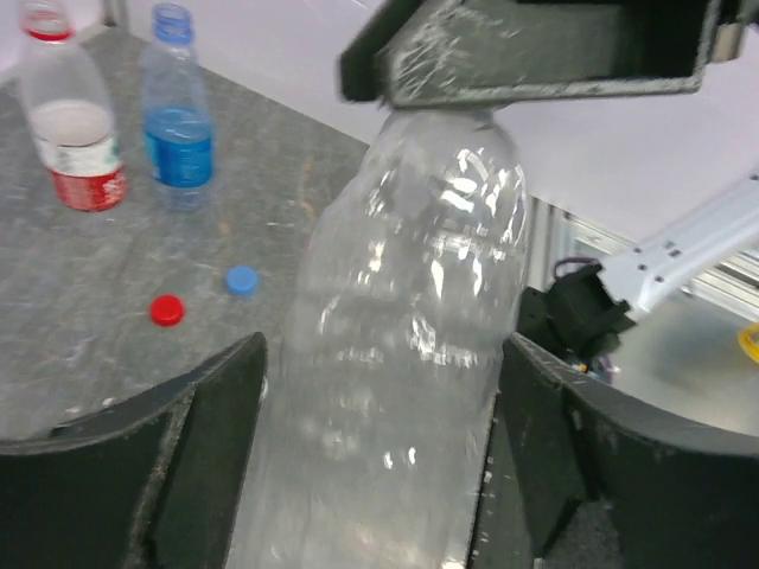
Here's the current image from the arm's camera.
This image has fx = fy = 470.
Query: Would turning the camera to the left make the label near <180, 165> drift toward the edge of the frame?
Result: no
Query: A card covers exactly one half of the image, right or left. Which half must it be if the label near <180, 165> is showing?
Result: right
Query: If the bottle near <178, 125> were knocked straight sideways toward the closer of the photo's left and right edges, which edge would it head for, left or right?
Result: left
